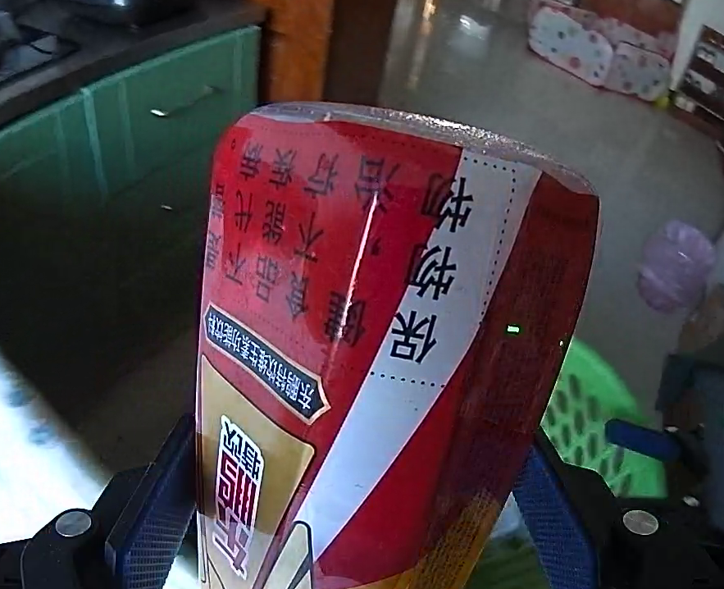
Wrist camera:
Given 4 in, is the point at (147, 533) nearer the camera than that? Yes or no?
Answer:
yes
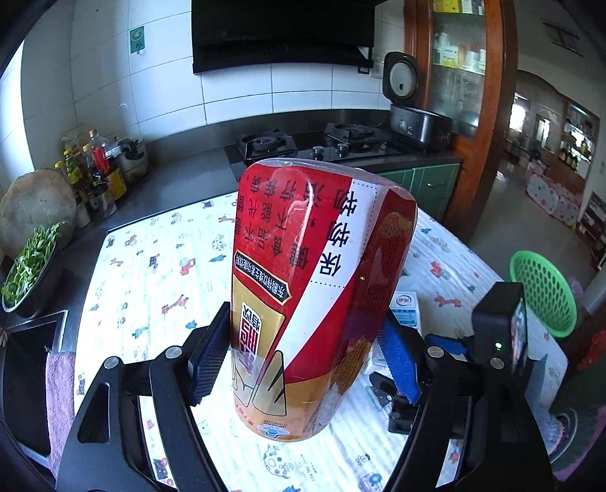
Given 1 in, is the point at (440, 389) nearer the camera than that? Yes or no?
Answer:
no
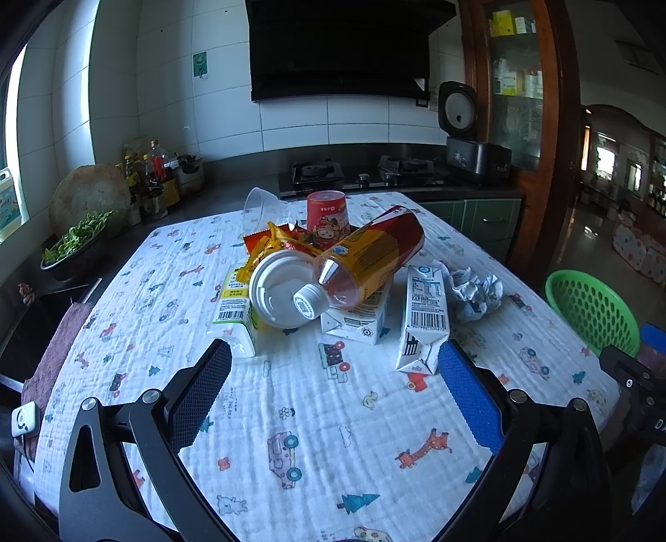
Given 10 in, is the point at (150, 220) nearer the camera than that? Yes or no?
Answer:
no
